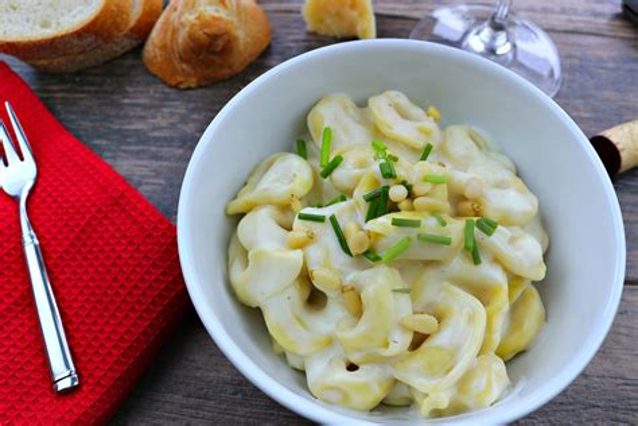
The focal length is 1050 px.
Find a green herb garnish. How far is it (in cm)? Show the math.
Pixel: (326, 146)
Endpoints: (323, 166), (329, 127)
Size in the image = sqrt((329 - 323)^2 + (166 - 127)^2) = 39 px
True size: about 1.6 cm
Distance = focal length * true size / size in the image = 1050 * 1.6 / 39 = 43.1 cm
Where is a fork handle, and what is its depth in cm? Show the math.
Pixel: (49, 313)
Endpoints: (22, 212), (67, 390)
Size in the image = sqrt((67 - 22)^2 + (390 - 212)^2) = 184 px
True size: about 7.2 cm
Distance = focal length * true size / size in the image = 1050 * 7.2 / 184 = 41.1 cm
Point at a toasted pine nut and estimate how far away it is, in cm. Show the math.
Pixel: (420, 324)
Endpoints: (401, 321), (438, 325)
Size in the image = sqrt((438 - 401)^2 + (325 - 321)^2) = 37 px
True size: about 1.3 cm
Distance = focal length * true size / size in the image = 1050 * 1.3 / 37 = 36.9 cm
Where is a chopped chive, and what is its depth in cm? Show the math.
Pixel: (339, 235)
Endpoints: (331, 216), (350, 256)
Size in the image = sqrt((350 - 331)^2 + (256 - 216)^2) = 44 px
True size: about 1.6 cm
Distance = focal length * true size / size in the image = 1050 * 1.6 / 44 = 38.2 cm
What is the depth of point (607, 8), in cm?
55.5
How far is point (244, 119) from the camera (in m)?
0.428
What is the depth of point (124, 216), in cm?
45.1
